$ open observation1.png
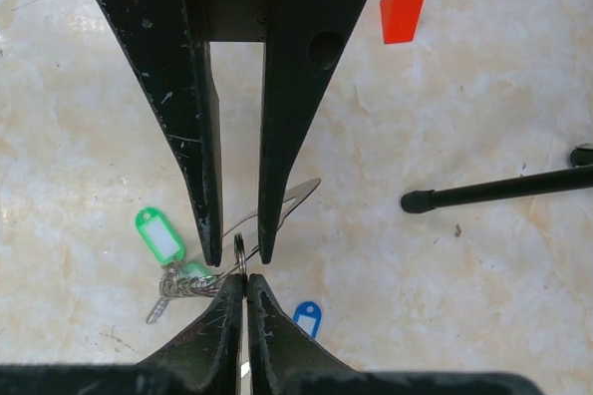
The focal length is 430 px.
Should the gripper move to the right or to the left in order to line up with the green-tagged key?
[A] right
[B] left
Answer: B
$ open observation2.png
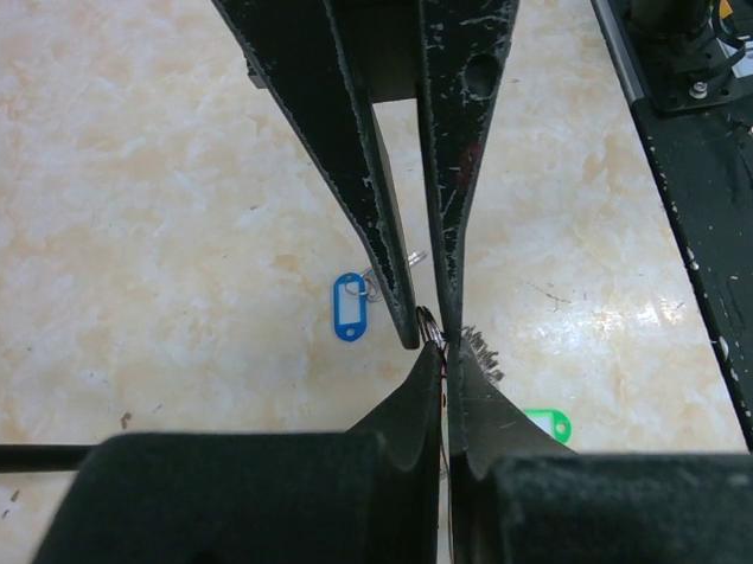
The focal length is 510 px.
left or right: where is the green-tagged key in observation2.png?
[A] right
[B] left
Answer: A
